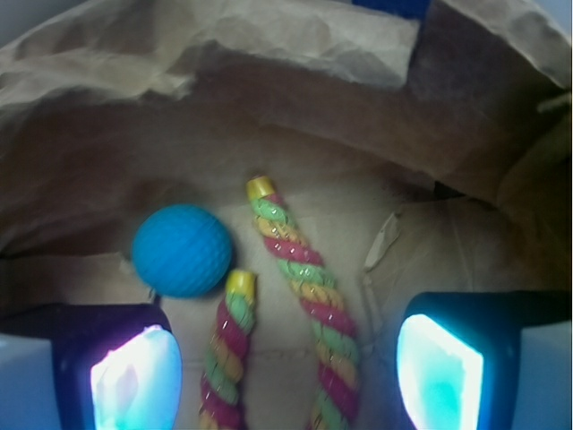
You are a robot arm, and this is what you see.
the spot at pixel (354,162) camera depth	143 mm
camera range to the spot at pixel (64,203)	139 mm
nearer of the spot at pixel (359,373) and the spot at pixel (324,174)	the spot at pixel (359,373)
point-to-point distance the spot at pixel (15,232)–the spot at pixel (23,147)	64 mm
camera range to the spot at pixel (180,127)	121 mm
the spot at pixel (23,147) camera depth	97 mm
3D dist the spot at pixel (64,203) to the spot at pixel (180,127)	73 mm
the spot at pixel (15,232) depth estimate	137 mm
